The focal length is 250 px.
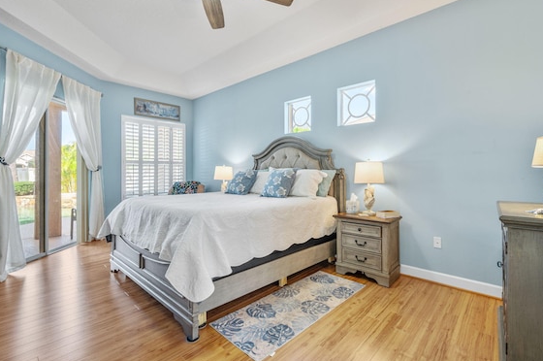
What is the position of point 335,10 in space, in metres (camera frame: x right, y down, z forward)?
(0.75, -1.99, 2.92)

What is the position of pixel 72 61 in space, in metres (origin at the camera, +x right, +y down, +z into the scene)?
(-3.03, -1.81, 4.06)

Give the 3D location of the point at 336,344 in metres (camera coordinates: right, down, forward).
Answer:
(0.45, 1.11, 1.65)

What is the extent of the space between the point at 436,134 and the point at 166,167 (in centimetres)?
524

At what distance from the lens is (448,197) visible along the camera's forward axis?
249cm

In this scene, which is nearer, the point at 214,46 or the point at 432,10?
the point at 432,10

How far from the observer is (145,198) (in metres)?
2.94

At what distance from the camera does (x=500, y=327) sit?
63.6 inches

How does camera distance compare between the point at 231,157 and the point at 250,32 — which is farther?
the point at 231,157

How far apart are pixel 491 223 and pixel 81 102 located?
19.0ft

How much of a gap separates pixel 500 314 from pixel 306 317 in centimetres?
144

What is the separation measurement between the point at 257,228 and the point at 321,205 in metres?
1.04

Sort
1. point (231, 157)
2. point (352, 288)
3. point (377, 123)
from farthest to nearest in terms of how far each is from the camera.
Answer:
point (231, 157)
point (377, 123)
point (352, 288)

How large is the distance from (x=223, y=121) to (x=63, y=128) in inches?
103

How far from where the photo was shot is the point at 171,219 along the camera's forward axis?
2.08 meters

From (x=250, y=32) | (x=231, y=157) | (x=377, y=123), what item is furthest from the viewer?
(x=231, y=157)

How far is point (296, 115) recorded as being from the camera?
408 cm

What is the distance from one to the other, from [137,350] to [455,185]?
305 cm

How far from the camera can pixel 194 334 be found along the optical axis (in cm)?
175

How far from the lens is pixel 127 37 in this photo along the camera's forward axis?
3903 mm

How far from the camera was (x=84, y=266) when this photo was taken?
328 cm

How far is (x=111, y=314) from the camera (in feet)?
6.95

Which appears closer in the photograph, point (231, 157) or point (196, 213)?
point (196, 213)
